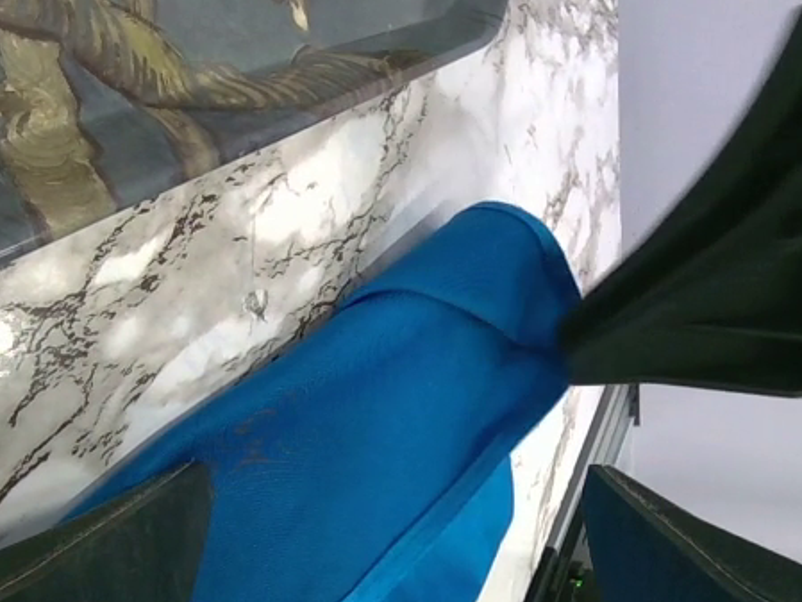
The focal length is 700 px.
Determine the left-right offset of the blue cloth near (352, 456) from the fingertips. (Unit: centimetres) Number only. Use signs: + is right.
-1.1

